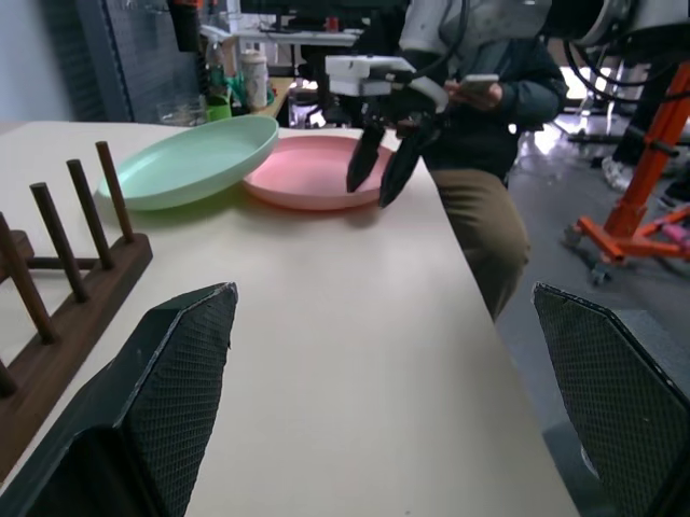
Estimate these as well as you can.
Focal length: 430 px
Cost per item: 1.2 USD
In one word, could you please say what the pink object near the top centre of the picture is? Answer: Plate
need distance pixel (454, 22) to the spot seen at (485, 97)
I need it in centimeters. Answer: approx. 68 centimeters
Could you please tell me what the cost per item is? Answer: The cost per item is 1.2 USD.
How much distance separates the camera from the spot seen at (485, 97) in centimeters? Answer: approx. 98 centimeters
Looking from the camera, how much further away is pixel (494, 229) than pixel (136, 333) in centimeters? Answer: approx. 86 centimeters
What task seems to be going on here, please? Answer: Robot arms handling tableware
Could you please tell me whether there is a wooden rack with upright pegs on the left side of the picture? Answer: Yes, there is a dark wooden rack with upright pegs on the left.
